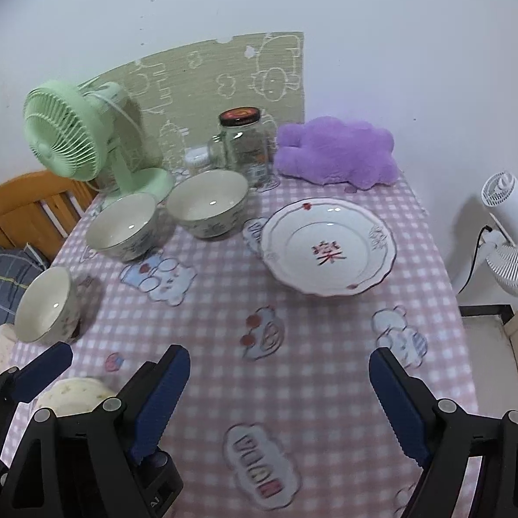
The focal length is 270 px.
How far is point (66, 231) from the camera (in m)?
0.693
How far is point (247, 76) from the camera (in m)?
0.393
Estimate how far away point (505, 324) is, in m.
0.970
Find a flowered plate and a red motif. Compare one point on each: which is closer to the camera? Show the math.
Flowered plate: at (72, 394), depth: about 21.1 cm
Red motif: at (327, 253), depth: about 36.4 cm
Depths: 21.1 < 36.4
Answer: flowered plate
